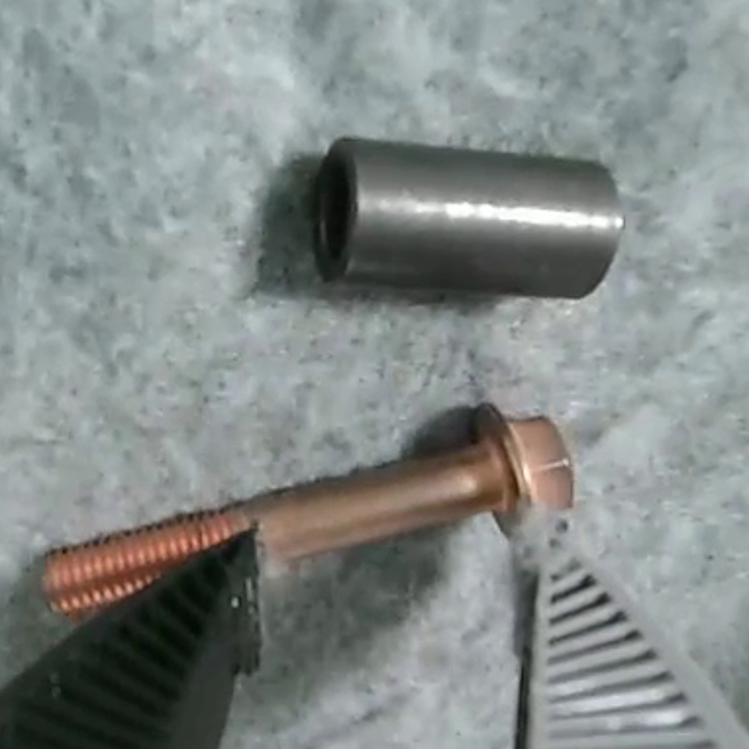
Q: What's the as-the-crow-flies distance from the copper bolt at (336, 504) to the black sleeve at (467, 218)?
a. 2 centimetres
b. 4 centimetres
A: b
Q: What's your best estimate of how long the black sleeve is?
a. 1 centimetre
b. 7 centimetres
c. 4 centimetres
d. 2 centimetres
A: c
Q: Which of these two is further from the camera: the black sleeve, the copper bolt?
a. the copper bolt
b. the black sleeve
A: a
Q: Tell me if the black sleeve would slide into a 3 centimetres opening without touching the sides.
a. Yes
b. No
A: a
